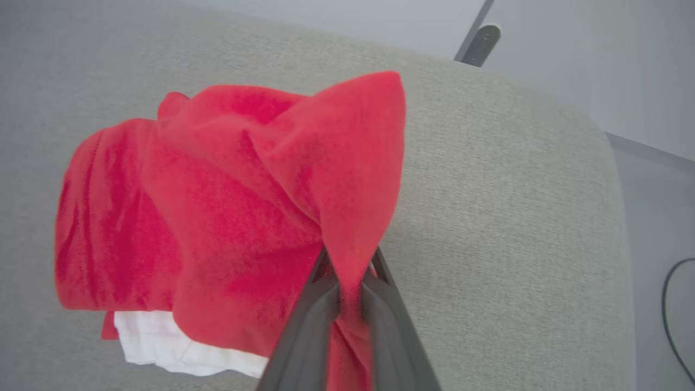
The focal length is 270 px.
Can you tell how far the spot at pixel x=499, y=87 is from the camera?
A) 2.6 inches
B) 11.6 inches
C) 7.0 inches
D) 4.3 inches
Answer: B)
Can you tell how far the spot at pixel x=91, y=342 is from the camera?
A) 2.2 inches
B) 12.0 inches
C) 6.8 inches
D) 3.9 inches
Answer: C)
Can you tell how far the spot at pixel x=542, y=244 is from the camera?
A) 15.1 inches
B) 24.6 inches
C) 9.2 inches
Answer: C)
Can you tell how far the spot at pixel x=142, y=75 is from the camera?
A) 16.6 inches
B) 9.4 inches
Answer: B)
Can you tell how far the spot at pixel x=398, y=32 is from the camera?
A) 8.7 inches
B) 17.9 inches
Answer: B)
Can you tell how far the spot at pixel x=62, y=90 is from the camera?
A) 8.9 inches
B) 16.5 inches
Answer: A)
